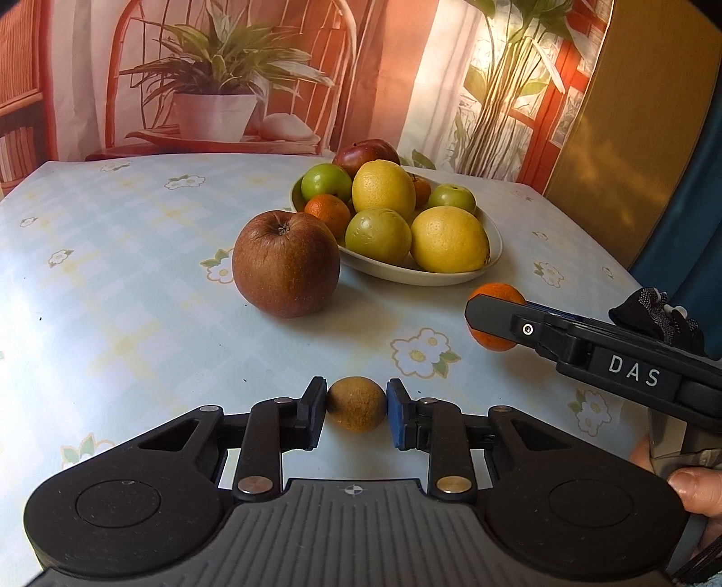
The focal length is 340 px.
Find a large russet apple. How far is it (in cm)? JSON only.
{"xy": [287, 264], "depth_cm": 17.3}
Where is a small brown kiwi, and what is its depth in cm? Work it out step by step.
Pixel: (357, 403)
Endpoints: (357, 376), (357, 433)
Apparent size = 433 - 376 = 57 px
Real size ≈ 2.5 cm
Distance = focal length · real size / apparent size = 340 · 2.5 / 57 = 14.9 cm
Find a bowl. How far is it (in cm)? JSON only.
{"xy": [451, 276], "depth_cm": 22.7}
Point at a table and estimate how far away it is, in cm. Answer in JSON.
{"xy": [136, 253], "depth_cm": 22.2}
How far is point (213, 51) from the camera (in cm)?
37.1
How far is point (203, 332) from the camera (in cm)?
18.5
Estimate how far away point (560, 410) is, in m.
0.189
